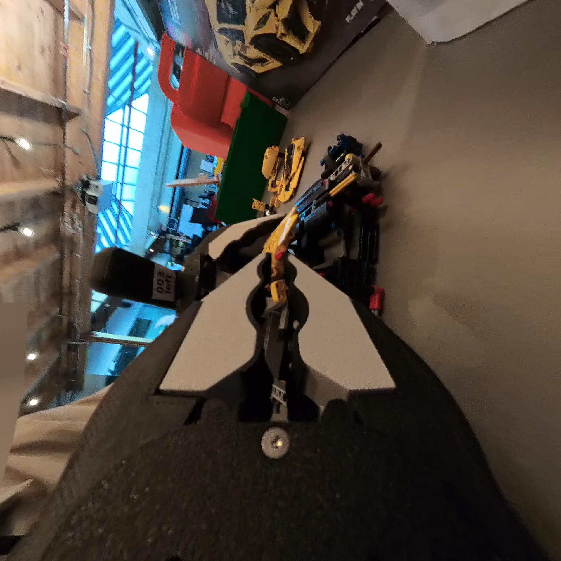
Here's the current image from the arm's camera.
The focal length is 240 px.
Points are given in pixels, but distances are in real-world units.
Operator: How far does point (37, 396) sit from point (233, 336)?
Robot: Approximately 698.3 centimeters.
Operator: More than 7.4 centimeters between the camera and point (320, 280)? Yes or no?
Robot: Yes.
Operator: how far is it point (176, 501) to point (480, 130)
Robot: Approximately 18.7 centimeters.
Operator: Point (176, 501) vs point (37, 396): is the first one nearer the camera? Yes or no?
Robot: Yes.
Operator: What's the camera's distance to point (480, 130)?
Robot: Approximately 12.2 centimeters.
